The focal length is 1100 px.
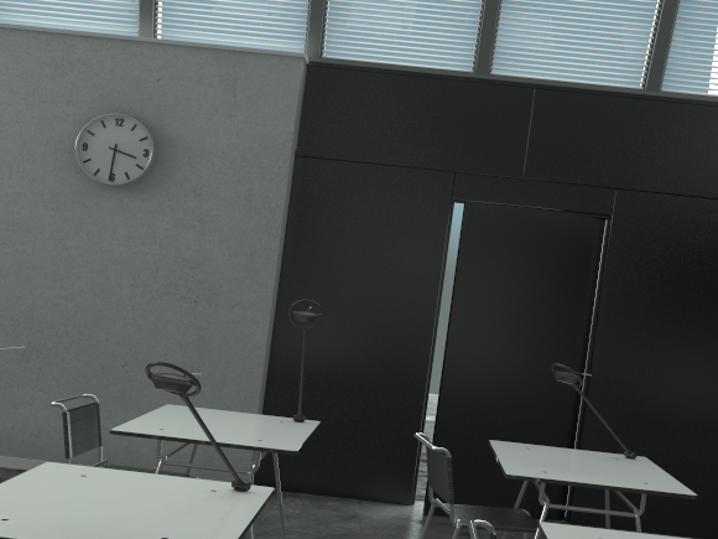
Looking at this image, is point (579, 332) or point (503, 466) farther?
point (579, 332)

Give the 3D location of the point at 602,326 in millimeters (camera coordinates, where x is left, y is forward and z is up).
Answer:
(-1421, 6390, -334)

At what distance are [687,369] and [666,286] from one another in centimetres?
50

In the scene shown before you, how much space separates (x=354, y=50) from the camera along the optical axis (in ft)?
21.4

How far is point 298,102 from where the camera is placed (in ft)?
20.9

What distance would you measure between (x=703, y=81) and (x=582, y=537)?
4075 mm

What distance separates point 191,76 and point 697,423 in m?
3.55

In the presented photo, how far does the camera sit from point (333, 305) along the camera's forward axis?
646cm

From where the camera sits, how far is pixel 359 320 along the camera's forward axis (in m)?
6.46

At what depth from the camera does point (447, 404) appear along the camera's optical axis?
6.21 m

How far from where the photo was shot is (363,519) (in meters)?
5.94

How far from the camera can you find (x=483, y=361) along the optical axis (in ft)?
20.5

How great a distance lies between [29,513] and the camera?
8.68 ft

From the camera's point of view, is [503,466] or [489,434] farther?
[489,434]

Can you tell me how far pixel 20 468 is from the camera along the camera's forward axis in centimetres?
633

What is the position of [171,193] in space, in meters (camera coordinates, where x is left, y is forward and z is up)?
(1.07, 6.31, 0.43)

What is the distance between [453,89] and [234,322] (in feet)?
6.10

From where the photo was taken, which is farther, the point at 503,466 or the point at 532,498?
the point at 532,498

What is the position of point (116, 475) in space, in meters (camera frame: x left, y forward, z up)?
(0.71, 3.22, -0.61)

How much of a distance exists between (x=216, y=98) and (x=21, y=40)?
1.17 meters

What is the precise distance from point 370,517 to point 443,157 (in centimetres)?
211
